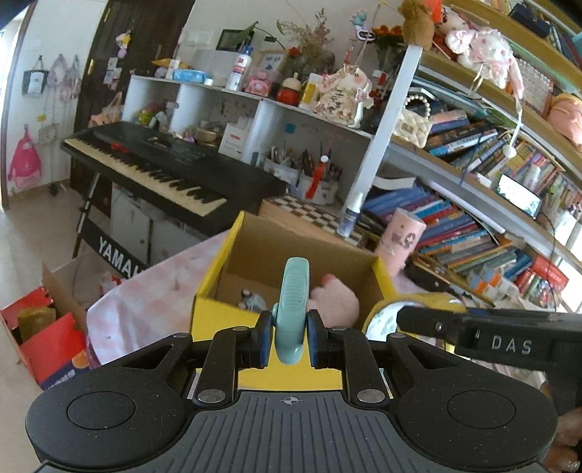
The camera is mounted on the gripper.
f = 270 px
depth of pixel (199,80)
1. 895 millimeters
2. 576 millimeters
1
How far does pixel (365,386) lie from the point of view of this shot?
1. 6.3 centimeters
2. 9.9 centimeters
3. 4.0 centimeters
1
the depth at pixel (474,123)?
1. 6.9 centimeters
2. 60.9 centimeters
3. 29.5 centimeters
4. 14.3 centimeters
2
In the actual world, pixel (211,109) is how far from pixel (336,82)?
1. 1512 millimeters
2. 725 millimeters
2
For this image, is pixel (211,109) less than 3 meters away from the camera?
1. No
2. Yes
2
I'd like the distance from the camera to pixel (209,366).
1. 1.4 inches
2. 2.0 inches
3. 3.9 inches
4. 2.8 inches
4
